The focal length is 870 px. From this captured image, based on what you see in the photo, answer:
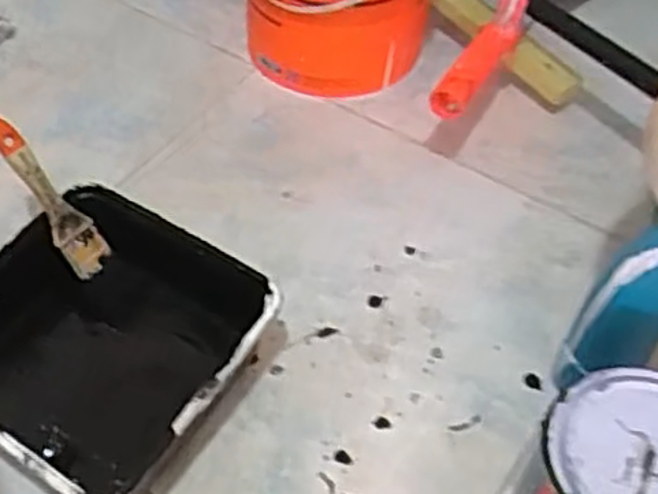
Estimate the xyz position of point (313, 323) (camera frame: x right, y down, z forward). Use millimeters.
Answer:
(-12, 57, 668)

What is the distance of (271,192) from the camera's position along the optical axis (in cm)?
74.7

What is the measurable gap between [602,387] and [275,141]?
38.6 cm

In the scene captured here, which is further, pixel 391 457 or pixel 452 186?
pixel 452 186

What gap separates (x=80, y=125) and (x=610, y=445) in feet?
1.77

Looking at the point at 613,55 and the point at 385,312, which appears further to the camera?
the point at 613,55

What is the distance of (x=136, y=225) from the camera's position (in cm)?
64.4

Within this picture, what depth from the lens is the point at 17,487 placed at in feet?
1.89

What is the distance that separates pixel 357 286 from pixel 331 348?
59 millimetres

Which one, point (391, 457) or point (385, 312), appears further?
point (385, 312)

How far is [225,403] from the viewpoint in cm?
62.0

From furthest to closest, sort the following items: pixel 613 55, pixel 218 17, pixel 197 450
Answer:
1. pixel 218 17
2. pixel 613 55
3. pixel 197 450

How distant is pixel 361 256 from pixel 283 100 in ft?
0.63

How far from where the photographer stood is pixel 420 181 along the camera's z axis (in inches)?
30.12

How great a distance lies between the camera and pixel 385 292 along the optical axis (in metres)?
0.69

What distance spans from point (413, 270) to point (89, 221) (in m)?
0.26

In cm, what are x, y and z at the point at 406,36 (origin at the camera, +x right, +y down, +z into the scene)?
(6.9, -18.9, 78.3)

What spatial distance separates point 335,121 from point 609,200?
24.1cm

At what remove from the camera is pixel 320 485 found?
593 mm

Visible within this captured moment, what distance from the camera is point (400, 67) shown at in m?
0.81

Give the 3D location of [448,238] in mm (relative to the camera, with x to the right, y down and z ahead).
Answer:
(94, -7, 720)

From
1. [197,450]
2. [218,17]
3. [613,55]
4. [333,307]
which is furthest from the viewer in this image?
[218,17]

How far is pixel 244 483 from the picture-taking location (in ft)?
1.93
